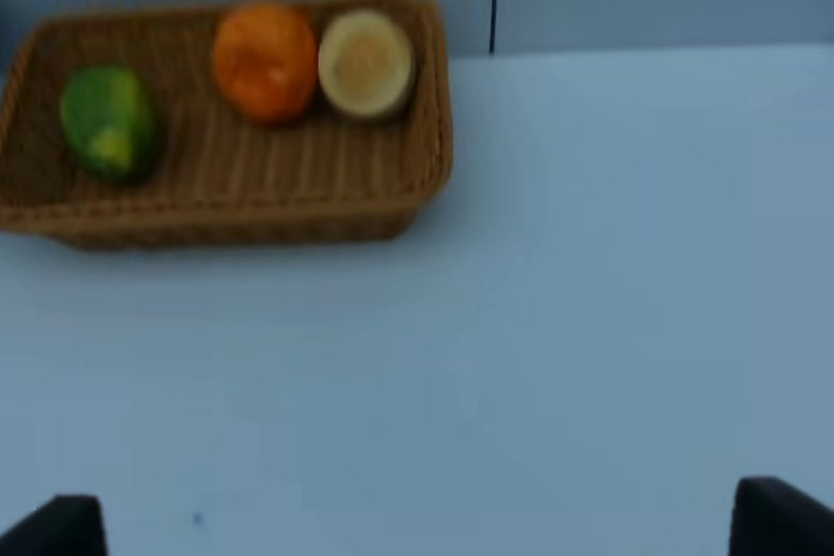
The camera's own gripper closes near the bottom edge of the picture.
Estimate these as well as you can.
Looking at this photo, what's the depth of the tan basket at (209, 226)?
525 mm

To center the gripper on the tan basket, go left or right?
left

